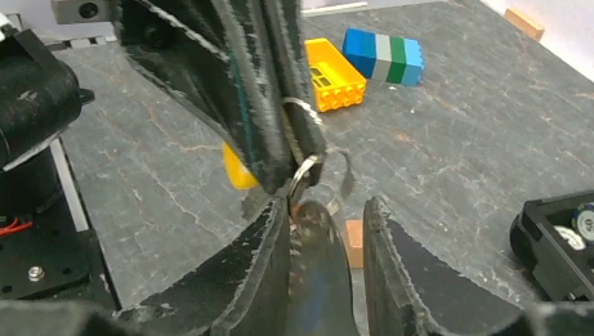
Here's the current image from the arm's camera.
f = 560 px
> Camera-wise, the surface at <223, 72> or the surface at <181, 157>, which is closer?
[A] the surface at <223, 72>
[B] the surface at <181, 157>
A
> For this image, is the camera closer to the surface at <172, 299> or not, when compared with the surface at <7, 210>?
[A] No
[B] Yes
B
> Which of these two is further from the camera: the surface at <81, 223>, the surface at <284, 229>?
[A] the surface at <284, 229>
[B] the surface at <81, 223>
B
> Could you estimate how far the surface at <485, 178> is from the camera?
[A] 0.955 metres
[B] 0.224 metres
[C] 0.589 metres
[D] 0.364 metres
C
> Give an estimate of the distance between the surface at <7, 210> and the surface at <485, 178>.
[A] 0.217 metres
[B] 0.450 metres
B
